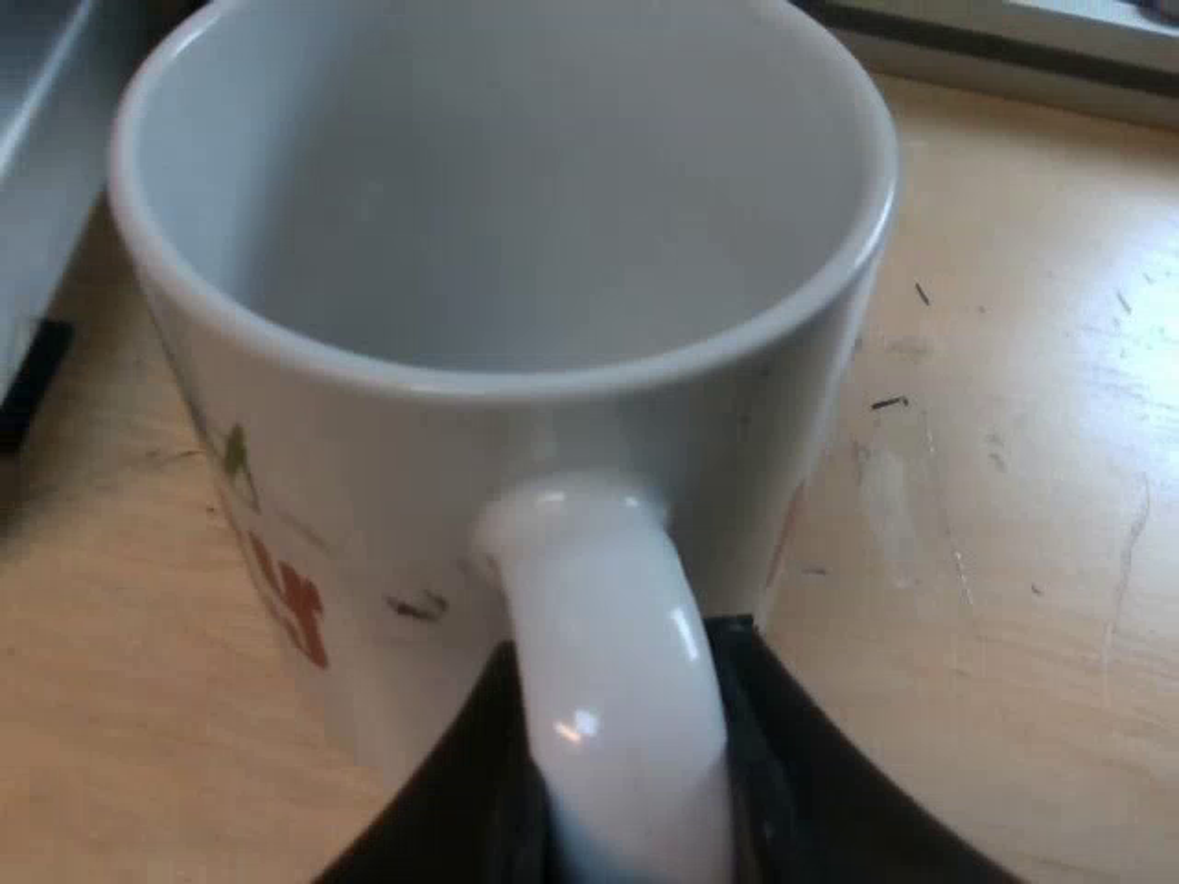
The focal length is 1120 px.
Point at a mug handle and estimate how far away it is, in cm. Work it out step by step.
Location: (618, 737)
Edges: (524, 706), (714, 667)
Size in the image = √((714 - 524)² + (706 - 667)²) = 194 px
Real size ≈ 1.6 cm
Depth = focal length · real size / size in the image = 1120 · 1.6 / 194 = 9.2 cm
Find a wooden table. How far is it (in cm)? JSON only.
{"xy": [995, 461], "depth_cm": 27.3}
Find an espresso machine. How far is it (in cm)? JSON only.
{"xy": [37, 203], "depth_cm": 24.1}
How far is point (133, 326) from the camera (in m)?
0.263
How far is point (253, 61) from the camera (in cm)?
14.4
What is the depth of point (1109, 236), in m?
0.317
